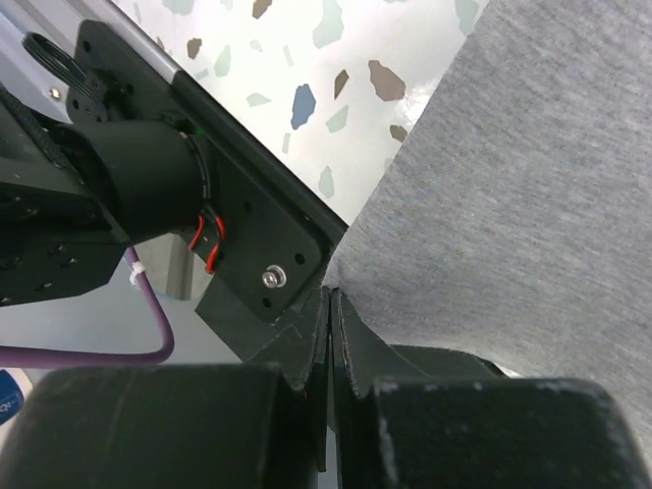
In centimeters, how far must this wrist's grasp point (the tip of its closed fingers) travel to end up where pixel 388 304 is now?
2.6

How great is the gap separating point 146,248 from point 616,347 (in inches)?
11.00

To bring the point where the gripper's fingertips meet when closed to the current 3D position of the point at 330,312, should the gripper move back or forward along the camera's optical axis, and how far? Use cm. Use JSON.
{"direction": "back", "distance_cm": 2.9}

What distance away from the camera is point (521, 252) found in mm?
160

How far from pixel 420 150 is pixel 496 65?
0.039 metres

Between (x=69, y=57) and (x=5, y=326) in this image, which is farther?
(x=5, y=326)

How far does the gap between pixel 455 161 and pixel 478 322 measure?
0.069 metres

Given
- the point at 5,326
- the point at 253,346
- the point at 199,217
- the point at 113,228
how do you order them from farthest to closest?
the point at 5,326, the point at 253,346, the point at 199,217, the point at 113,228

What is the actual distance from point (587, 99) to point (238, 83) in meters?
0.157

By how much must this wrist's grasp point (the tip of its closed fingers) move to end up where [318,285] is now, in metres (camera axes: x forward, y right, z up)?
(0.068, -0.007, -0.001)

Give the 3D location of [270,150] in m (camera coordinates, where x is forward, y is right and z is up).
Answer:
(0.210, -0.033, 0.053)

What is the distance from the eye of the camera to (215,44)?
0.205 meters

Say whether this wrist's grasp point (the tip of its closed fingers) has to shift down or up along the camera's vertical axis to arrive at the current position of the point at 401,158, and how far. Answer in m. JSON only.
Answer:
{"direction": "up", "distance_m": 0.054}

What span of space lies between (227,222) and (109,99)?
0.105m

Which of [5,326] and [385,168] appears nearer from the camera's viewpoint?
[385,168]

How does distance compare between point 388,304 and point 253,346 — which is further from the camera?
point 253,346

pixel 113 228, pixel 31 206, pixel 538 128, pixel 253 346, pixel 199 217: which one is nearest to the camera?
pixel 31 206

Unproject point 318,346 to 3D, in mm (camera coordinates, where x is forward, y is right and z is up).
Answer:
(92, -4, -22)

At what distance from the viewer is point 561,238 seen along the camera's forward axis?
0.154 meters

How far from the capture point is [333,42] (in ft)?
0.575

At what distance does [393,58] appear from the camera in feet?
0.542

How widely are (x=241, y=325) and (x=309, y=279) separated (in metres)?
0.070

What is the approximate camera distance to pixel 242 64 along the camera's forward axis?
0.660 feet

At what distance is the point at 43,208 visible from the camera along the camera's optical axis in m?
0.130

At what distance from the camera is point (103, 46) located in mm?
231

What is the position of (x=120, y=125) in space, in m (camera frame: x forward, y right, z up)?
(0.192, -0.103, 0.060)

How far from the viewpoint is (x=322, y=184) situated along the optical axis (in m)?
0.202
